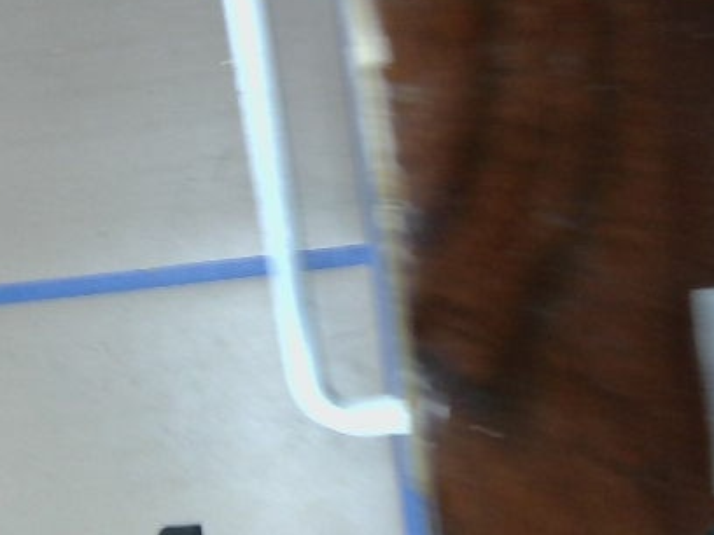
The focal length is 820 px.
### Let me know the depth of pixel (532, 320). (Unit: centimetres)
19.8 cm

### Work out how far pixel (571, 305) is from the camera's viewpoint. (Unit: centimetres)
19.7 cm

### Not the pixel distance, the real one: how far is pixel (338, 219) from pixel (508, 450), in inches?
8.2 in

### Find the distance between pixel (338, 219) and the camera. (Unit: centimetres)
39.5 cm

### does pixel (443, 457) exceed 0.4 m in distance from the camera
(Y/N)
N

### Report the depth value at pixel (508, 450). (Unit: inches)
8.0 in

